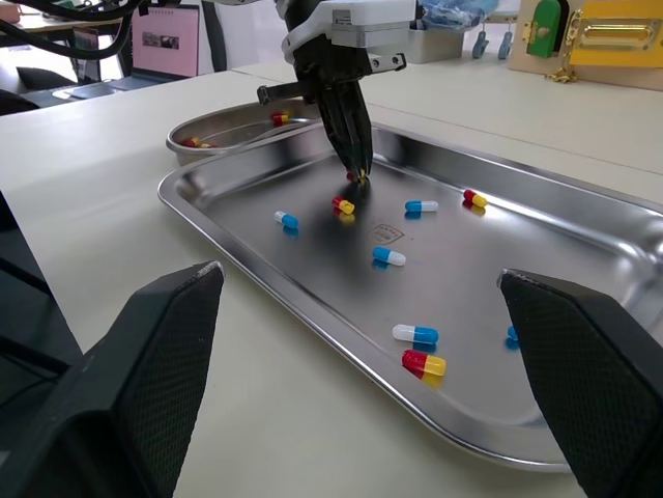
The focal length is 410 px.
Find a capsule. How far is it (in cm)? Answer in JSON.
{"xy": [415, 360], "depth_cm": 17.2}
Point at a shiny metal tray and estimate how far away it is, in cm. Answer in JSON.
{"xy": [546, 223], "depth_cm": 27.1}
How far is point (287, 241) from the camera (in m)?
0.266
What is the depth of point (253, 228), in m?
0.280
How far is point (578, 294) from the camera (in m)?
0.076
